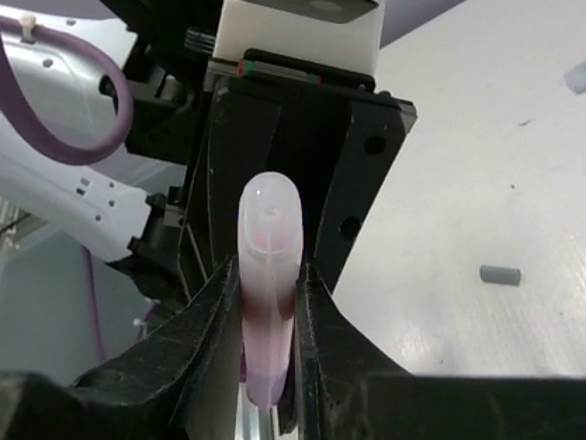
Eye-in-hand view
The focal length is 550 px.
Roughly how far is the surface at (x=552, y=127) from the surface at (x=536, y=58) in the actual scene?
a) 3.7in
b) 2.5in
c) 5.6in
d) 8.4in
a
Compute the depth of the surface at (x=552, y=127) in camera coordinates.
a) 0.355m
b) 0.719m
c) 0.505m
c
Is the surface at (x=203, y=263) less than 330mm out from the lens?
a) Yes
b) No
a
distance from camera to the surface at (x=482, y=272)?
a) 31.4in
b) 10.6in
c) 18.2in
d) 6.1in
c
